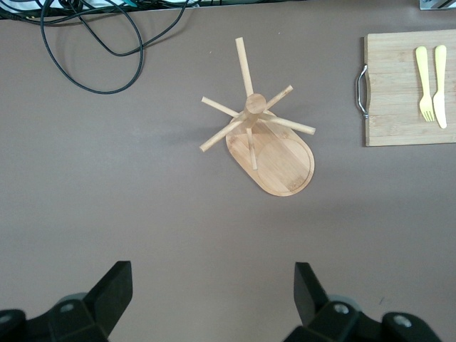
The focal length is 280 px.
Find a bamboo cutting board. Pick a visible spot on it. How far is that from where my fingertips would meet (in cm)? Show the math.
Where the fingertips would meet: at (212, 278), depth ~ 16.4 cm
Bamboo cutting board: at (396, 122), depth ~ 59.5 cm
Ahead = object depth - fingertip depth = 59.5 - 16.4 = 43.1 cm
Right of the fingertips ~ 37.1 cm
Down from the fingertips ~ -17.3 cm
Straight-line distance = sqrt(ahead**2 + right**2 + down**2) = sqrt(43.1**2 + 37.1**2 + (-17.3)**2) = 59.4 cm
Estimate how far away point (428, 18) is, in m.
0.594
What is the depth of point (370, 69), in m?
0.588
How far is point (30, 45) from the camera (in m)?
0.604
